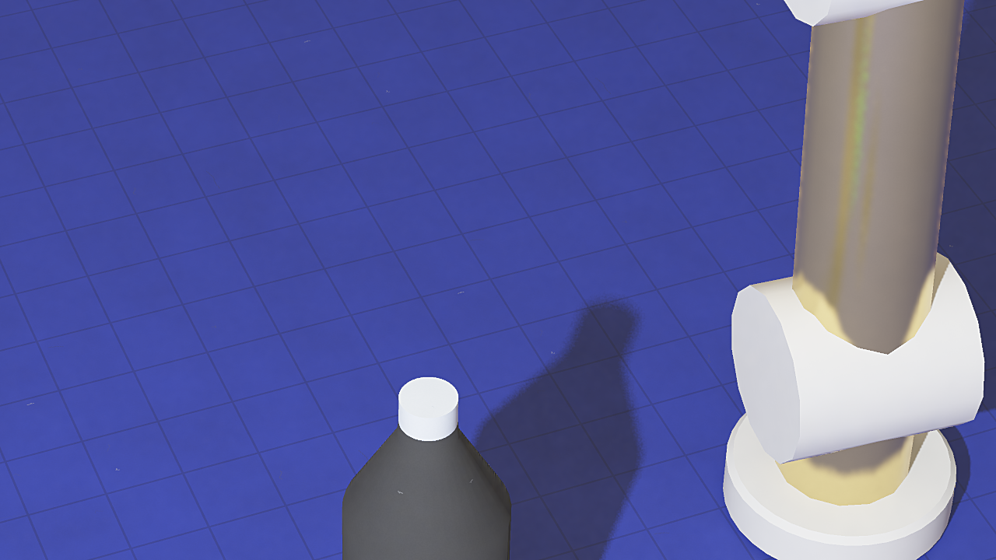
- How far does point (696, 437) lie from the point of view of this shot? Reply in plain English.
- In this image, the depth of point (696, 437) is roughly 200cm.
- depth check: point (860, 82) vs point (788, 267), which is farther
Reply in plain English.
- For point (860, 82) versus point (788, 267), the deeper object is point (788, 267).
- What depth would a depth sensor at the camera report for point (671, 237)? Reply in plain English.
- The distance from the camera to point (671, 237) comes out to 215cm.
- depth from camera for point (833, 548)
Reply in plain English.
- The camera is separated from point (833, 548) by 189cm.
- how far is point (671, 237) from point (936, 516) in real life
Reply in plain English.
- The 3D distance between point (936, 516) and point (671, 237) comes to 33cm.
